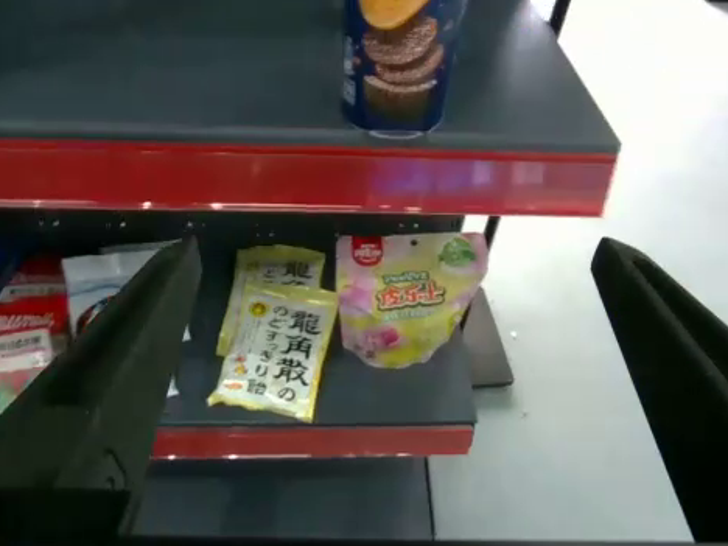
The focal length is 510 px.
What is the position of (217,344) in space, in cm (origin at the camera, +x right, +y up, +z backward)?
(-20.3, -9.9, -69.9)

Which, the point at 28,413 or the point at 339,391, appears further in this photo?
the point at 339,391

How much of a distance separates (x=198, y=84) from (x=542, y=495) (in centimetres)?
102.4

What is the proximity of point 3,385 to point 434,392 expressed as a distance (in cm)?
54.4

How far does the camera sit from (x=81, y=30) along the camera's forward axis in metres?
0.39

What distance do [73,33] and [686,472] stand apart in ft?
1.52

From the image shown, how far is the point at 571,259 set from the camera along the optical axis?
1.46 meters

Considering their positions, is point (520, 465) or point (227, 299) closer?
point (227, 299)

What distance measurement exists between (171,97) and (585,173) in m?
0.27

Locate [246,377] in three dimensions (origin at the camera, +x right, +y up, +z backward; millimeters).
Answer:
(-150, -133, -645)

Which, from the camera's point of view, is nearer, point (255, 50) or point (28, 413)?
point (28, 413)

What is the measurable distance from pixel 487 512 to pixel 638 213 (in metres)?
1.10

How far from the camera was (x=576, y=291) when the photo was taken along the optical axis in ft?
4.53

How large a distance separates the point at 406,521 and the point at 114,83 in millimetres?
863

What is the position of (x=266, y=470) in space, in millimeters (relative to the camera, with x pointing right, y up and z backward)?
(-185, -374, -959)

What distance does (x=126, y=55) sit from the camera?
0.36 meters

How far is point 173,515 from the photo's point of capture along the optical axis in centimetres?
90.5

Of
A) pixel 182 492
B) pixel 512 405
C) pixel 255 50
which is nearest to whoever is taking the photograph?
pixel 255 50

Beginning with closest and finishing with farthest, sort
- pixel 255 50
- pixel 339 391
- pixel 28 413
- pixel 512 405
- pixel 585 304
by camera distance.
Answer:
pixel 28 413 → pixel 255 50 → pixel 339 391 → pixel 512 405 → pixel 585 304

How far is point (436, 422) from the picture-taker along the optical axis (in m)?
0.67

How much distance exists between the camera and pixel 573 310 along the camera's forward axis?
1.34m

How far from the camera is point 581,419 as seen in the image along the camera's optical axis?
1.15 m

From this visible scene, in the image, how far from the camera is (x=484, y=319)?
4.160ft
